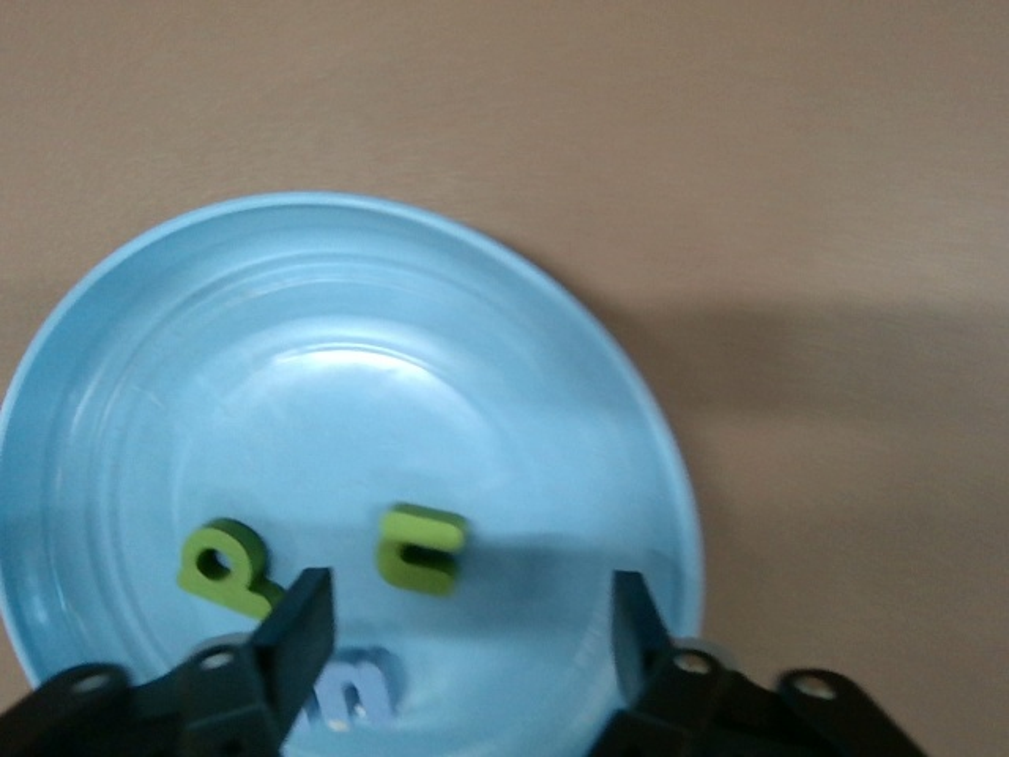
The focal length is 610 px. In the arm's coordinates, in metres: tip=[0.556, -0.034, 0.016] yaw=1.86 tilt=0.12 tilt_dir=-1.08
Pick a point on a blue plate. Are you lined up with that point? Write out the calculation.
Blue plate: pixel (286, 363)
Where the gripper would land: (482, 586)
Offset right in the picture ≈ -0.056 m
Offset up in the picture ≈ 0.068 m
Picture right, in the arm's axes = (cos(yaw), sin(yaw)) = (cos(1.86), sin(1.86)) = (-0.285, 0.958)
Picture up, in the arm's axes = (-sin(yaw), cos(yaw)) = (-0.958, -0.285)
Move = offset right × picture right + offset up × picture up = -0.056 × (-0.285, 0.958) + 0.068 × (-0.958, -0.285) = (-0.049, -0.073) m
Goal = tip + move = (0.556, -0.034) + (-0.049, -0.073) = (0.507, -0.107) m
Distance to move = √((-0.049)² + (-0.073)²) = 0.088 m
Lined up (within 0.02 m)? 0.088 ≥ 0.02, so no
